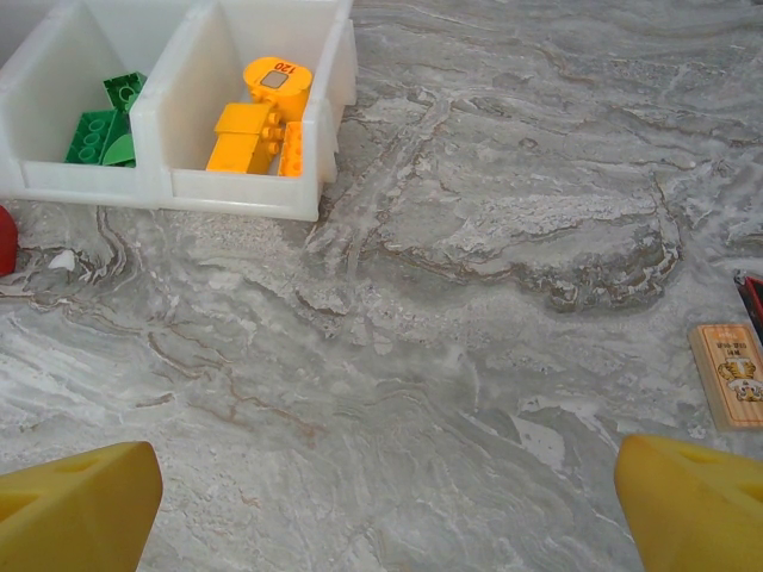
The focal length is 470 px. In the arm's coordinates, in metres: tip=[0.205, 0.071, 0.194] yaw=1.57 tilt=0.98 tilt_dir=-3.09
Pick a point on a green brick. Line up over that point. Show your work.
Green brick: at (99, 128)
Going straight down, the gripper lands at: (415, 523)
Error right in the image ≈ -0.250 m
Error up in the image ≈ 0.301 m
Image right, in the arm's axes = (cos(yaw), sin(yaw)) = (cos(1.57), sin(1.57)) = (0.001, 1.000)
Image up, in the arm's axes = (-sin(yaw), cos(yaw)) = (-1.000, 0.001)
Move = error right × image right + error up × image up = -0.250 × (0.001, 1.000) + 0.301 × (-1.000, 0.001) = (-0.301, -0.250) m
New position = tip + move = (0.205, 0.071) + (-0.301, -0.250) = (-0.096, -0.179) m
Distance to move = √((-0.301)² + (-0.250)²) = 0.391 m
Lined up before the move (within 0.02 m)? 0.391 ≥ 0.02, so no
